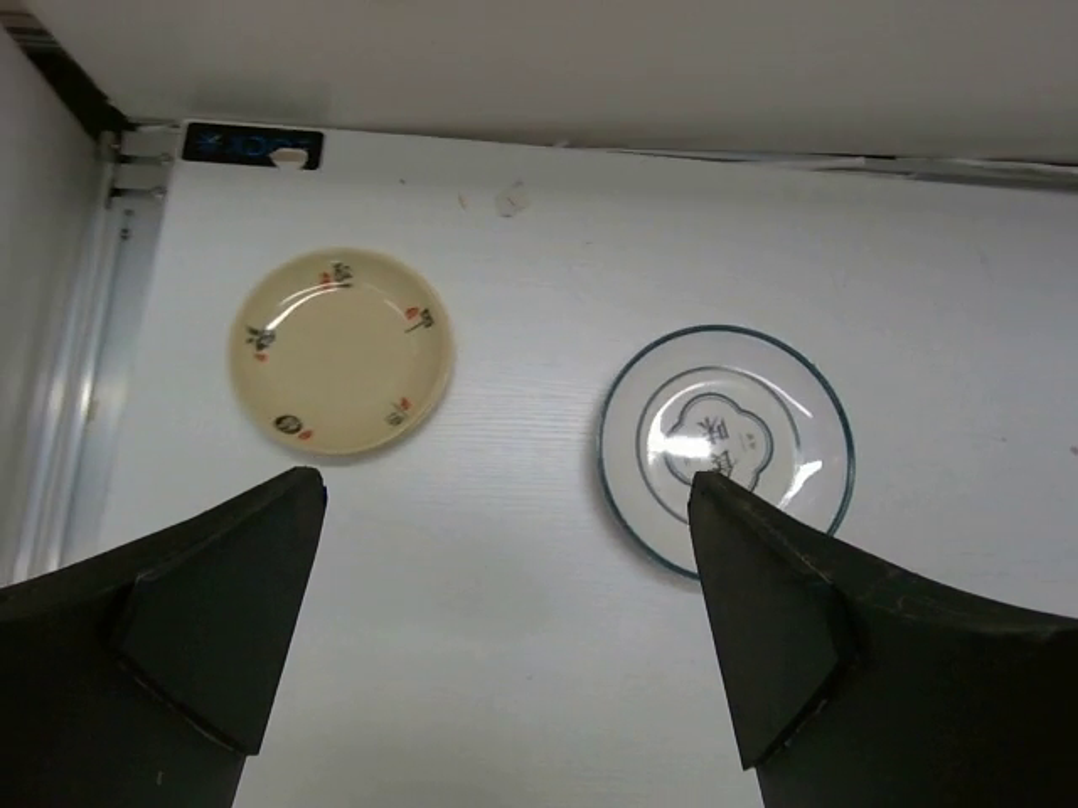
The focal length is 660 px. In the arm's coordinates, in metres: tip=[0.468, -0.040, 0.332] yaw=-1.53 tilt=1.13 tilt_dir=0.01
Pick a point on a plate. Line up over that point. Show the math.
Plate: at (716, 396)
Where the gripper would land: (488, 547)
Error right in the image: about 0.166 m
Error up in the image: about 0.111 m
Image right, in the arm's axes = (cos(yaw), sin(yaw)) = (cos(-1.53), sin(-1.53)) = (0.041, -0.999)
Image up, in the arm's axes = (-sin(yaw), cos(yaw)) = (0.999, 0.041)
Move = error right * image right + error up * image up = 0.166 * (0.041, -0.999) + 0.111 * (0.999, 0.041) = (0.118, -0.161) m
New position = tip + move = (0.468, -0.040) + (0.118, -0.161) = (0.586, -0.201) m
Length of the move = sqrt(0.118^2 + (-0.161)^2) = 0.200 m
Already lined up (within 0.02 m)? 0.200 >= 0.02, so no
